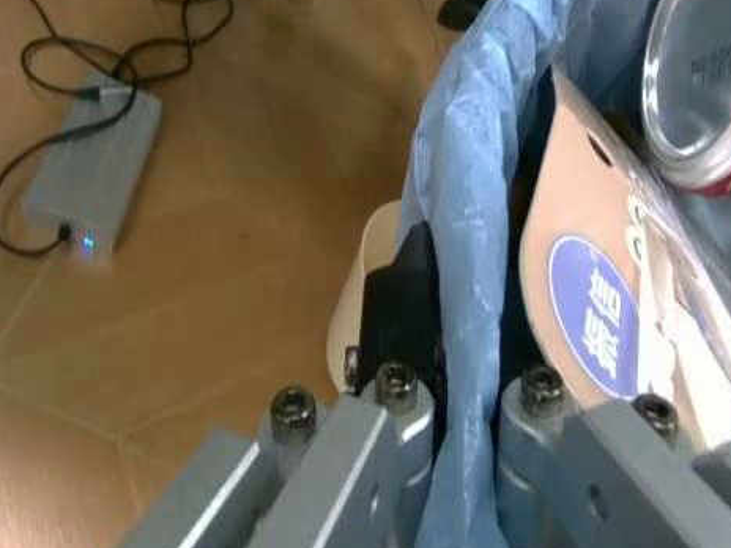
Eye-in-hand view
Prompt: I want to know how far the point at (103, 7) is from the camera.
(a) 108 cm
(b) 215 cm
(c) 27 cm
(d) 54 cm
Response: a

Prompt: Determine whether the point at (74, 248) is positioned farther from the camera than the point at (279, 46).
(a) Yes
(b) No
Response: b

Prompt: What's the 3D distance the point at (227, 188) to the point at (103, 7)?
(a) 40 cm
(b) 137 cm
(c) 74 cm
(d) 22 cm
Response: a

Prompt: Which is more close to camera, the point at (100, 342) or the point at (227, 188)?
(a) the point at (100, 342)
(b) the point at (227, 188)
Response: a

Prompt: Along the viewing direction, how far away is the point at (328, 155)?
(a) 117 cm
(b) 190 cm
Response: a

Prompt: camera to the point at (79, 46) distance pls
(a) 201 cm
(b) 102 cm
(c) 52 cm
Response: b

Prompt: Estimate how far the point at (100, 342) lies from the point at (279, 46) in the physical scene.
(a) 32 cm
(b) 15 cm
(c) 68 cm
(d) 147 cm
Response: c

